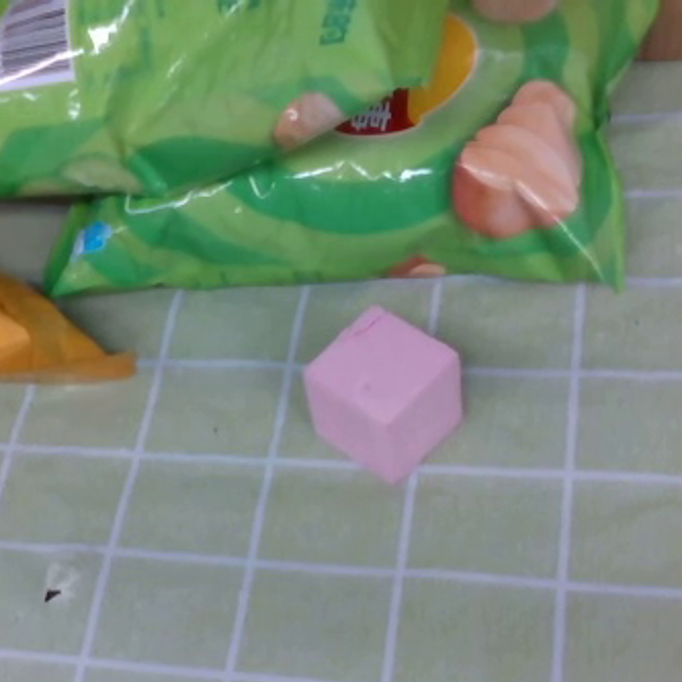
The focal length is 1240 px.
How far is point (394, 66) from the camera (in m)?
0.345
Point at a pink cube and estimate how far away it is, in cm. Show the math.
Pixel: (377, 392)
Edge pixels: (334, 445), (437, 338)
Span in the image = √((437 − 334)² + (445 − 338)²) = 149 px
Actual span ≈ 4.9 cm
Distance = focal length × actual span / span in the image = 1240 × 4.9 / 149 = 40.8 cm
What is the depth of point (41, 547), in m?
0.417
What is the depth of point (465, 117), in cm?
39.9
